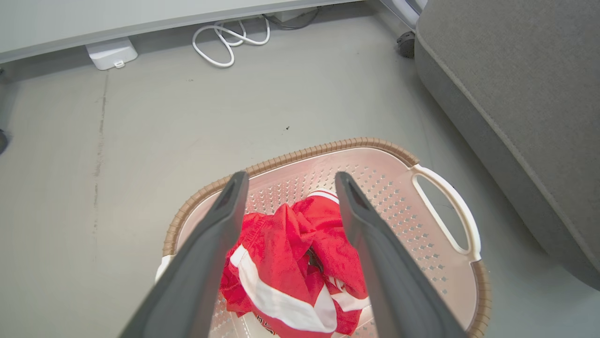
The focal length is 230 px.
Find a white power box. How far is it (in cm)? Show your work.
Position in the image: (110, 52)
Endpoints: (90, 58), (135, 49)
Span in pixels = sqrt((135 - 90)**2 + (58 - 49)**2) = 46 px
True span ~ 9.2 cm
Depth = focal length * true span / span in pixels = 230 * 9.2 / 46 = 46.0 cm
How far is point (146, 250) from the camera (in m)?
0.34
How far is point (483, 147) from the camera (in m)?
0.38
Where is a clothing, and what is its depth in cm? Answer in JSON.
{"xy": [290, 267], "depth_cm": 20.4}
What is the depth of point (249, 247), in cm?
23.7
